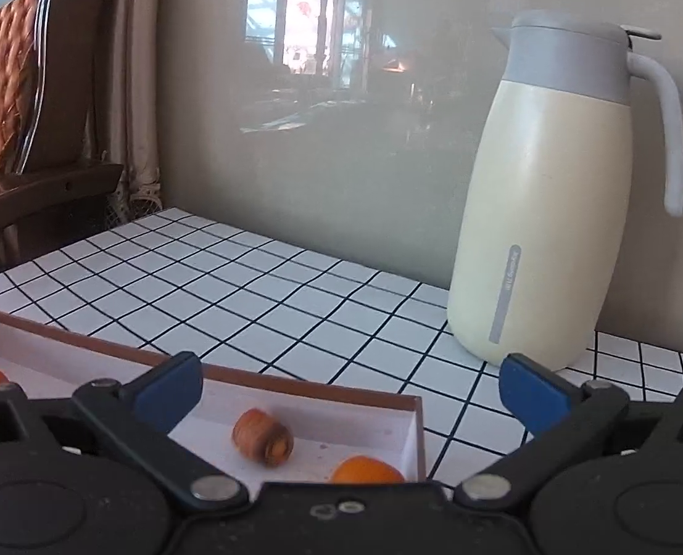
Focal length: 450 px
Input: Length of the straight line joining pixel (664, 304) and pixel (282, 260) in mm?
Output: Straight line: 411 mm.
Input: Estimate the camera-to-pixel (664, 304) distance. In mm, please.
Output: Close to 383 mm.
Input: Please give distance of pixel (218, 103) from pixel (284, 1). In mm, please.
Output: Around 169 mm, point to point.
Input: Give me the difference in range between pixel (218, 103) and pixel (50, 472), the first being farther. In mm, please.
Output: Pixel (218, 103) is 522 mm farther back.
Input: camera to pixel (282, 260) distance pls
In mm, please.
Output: Its depth is about 501 mm.
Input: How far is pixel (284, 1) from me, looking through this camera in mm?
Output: 477 mm from the camera.
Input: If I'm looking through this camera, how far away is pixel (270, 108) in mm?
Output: Pixel (270, 108) sits about 539 mm away.
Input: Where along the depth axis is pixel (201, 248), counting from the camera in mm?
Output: I'd estimate 513 mm.
